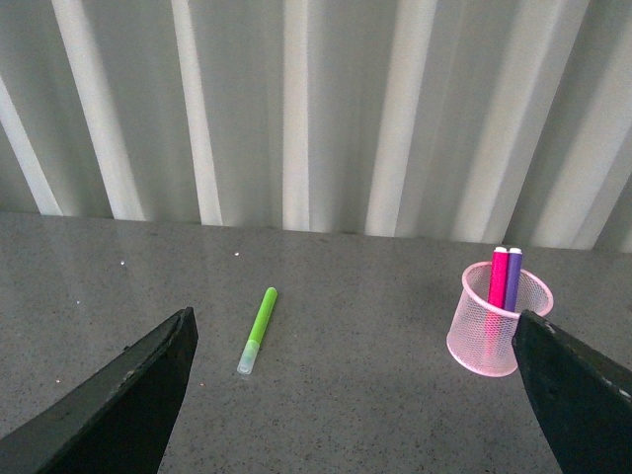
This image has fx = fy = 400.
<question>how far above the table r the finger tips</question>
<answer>I'd estimate 27.4 cm.</answer>
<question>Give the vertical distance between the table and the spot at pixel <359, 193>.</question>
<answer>Its height is 6.2 cm.</answer>
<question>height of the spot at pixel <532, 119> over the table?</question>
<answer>It's 21.5 cm up.</answer>
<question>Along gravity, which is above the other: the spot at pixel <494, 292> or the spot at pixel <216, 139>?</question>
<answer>It's the spot at pixel <216, 139>.</answer>
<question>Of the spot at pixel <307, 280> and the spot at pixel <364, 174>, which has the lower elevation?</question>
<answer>It's the spot at pixel <307, 280>.</answer>
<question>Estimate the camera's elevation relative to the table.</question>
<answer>It's 34.5 cm up.</answer>
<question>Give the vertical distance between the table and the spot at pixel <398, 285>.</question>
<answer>It's 0.0 cm up.</answer>
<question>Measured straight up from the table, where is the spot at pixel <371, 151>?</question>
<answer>It's 14.3 cm up.</answer>
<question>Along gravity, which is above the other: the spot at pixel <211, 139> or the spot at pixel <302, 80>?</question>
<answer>It's the spot at pixel <302, 80>.</answer>
